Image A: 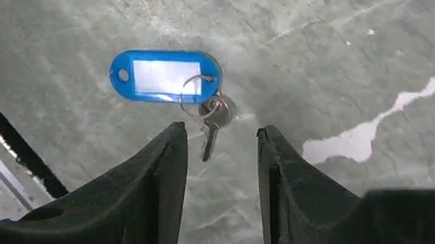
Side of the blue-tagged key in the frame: left.
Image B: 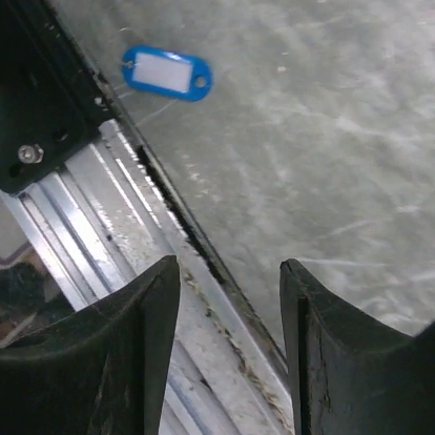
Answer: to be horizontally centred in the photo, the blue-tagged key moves right.
